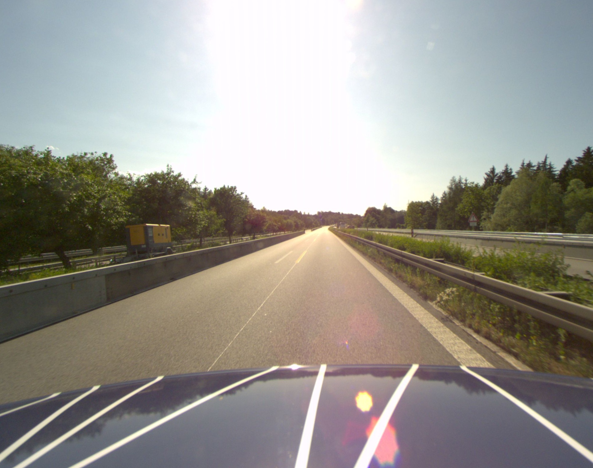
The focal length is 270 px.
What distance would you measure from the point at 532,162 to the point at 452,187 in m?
41.8

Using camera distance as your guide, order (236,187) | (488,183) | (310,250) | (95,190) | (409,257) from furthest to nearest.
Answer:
1. (488,183)
2. (236,187)
3. (310,250)
4. (95,190)
5. (409,257)

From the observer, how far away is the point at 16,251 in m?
12.4

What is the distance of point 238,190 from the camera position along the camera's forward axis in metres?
39.5

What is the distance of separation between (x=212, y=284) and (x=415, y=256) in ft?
20.2

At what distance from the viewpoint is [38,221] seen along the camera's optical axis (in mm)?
11606

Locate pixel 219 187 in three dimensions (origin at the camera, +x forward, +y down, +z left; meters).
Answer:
(36.92, -6.06, 9.82)

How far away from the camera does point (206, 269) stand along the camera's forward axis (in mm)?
11188

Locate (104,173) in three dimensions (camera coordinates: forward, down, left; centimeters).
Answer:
(4211, -875, 2734)

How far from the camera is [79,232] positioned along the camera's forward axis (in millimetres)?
13542

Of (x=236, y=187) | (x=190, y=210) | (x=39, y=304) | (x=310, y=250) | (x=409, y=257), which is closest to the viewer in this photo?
(x=39, y=304)

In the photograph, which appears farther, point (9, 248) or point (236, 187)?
point (236, 187)

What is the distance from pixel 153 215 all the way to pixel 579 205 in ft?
168

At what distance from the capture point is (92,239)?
1473 cm

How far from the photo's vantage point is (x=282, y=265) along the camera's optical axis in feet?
39.0

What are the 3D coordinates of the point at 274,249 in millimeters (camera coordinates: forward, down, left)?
(20863, 1175, 1506)

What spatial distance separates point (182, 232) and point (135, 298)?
17565 millimetres

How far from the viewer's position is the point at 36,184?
11.2 m

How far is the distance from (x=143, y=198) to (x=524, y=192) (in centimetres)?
5406

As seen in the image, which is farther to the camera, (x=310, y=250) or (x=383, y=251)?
(x=310, y=250)

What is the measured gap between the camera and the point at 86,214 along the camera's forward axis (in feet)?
43.3

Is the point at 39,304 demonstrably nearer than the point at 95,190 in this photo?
Yes

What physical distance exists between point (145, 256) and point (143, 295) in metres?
7.31
